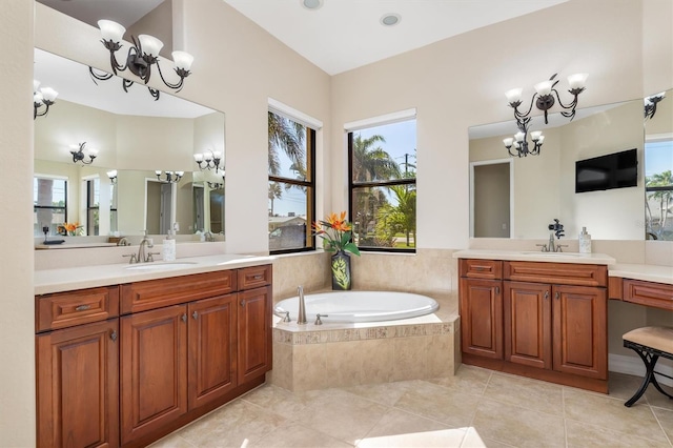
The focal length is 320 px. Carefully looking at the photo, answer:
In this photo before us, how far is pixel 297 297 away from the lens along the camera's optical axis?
10.4 ft

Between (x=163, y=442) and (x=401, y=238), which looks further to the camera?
(x=401, y=238)

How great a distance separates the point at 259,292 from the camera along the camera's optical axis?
7.58 feet

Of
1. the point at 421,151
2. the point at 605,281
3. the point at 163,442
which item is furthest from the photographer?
the point at 421,151

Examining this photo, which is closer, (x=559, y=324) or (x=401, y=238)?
(x=559, y=324)

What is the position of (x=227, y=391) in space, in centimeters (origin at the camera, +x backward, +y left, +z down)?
(-207, 70, 107)

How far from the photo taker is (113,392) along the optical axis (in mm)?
1516

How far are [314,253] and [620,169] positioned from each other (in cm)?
281

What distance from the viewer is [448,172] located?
321cm

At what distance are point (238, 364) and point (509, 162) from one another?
9.28 ft

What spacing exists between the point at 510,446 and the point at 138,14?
381cm

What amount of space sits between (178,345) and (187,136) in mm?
1509

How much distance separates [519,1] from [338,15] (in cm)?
152

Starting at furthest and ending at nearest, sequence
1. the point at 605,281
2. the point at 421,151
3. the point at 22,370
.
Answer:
the point at 421,151
the point at 605,281
the point at 22,370

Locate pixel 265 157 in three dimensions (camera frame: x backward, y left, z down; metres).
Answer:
(-3.02, 0.66, -0.62)

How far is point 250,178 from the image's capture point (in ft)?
9.39

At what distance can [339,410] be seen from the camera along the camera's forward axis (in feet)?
6.75

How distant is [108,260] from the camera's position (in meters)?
2.02

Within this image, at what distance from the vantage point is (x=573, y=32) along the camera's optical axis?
2.66 metres

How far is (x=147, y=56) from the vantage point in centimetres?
204

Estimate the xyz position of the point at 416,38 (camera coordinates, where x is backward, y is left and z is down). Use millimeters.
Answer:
(-3197, -794, -1833)

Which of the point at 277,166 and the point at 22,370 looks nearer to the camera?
the point at 22,370

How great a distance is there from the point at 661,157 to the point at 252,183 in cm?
319
